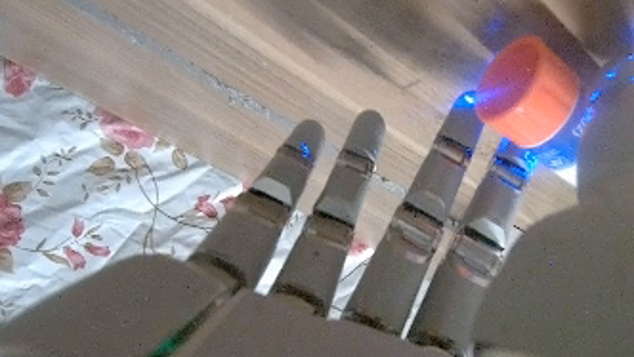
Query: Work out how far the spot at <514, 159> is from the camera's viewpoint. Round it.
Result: 13 centimeters
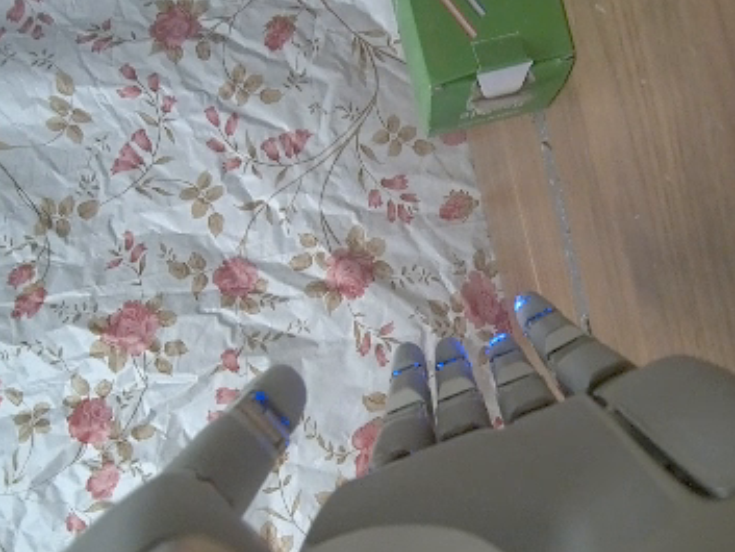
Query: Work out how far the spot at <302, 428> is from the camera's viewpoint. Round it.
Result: 52 centimeters
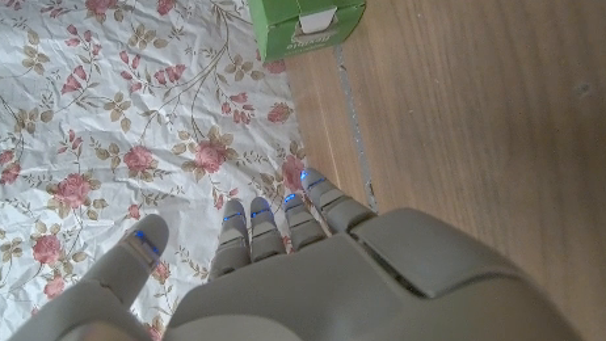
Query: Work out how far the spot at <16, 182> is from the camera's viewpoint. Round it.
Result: 43 centimeters
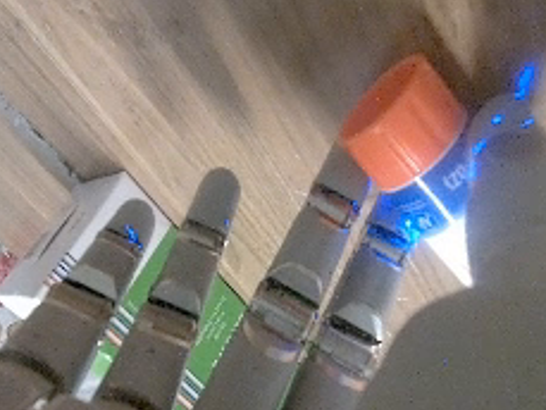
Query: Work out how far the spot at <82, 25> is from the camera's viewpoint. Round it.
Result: 20 centimeters
